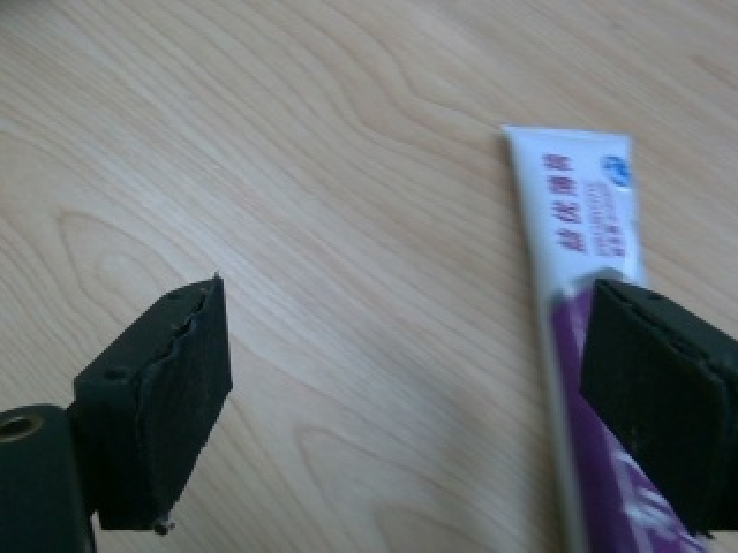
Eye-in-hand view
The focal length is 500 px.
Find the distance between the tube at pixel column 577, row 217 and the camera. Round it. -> It's about 6 inches away.
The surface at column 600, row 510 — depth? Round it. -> Roughly 4 inches from the viewpoint.
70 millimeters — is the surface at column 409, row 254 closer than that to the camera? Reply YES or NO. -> NO
